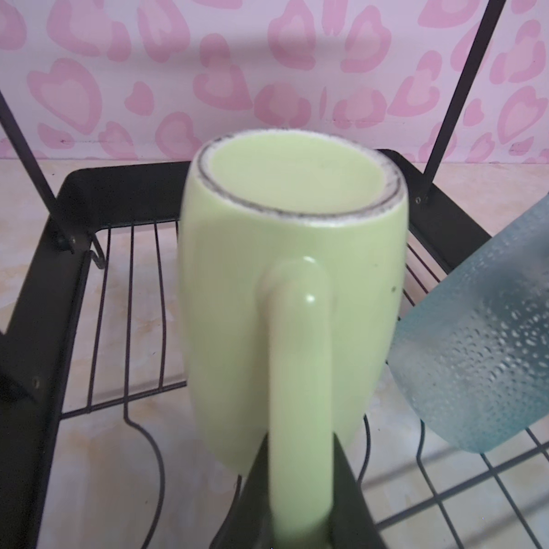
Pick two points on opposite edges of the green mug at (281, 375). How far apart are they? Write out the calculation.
Physical size: about 9.2 cm
Opposite edges: (271, 513), (300, 131)
Apparent size = sqrt((300 - 271)^2 + (513 - 131)^2) = 383 px
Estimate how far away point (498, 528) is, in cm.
16.0
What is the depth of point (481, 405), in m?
0.14
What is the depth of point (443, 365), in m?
0.15
